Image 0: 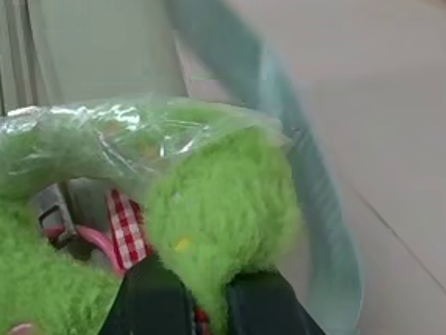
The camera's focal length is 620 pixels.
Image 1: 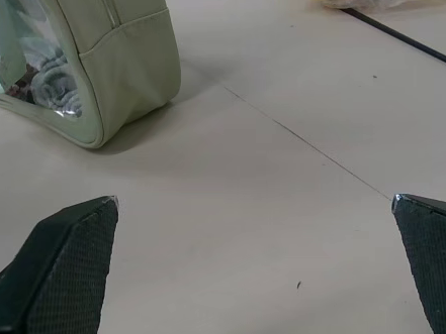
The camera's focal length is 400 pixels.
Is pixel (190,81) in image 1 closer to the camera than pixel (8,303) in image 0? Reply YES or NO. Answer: NO.
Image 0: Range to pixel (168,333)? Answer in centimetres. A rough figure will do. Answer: 7
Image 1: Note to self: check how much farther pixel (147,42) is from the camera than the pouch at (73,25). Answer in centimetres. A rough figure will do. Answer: 5
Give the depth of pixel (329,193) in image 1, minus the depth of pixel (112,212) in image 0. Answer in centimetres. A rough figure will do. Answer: 12
